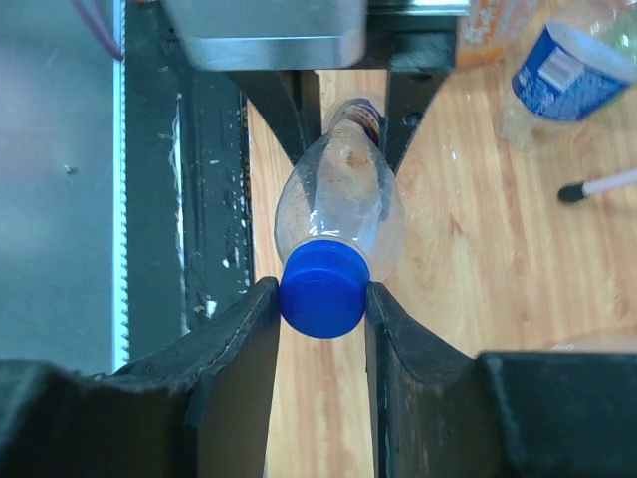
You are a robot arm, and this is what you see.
lateral gap from the gripper to the blue cap:
0.2 cm right.
the bottle at 338,228 along-axis offset from the gripper tips:
2.2 cm.
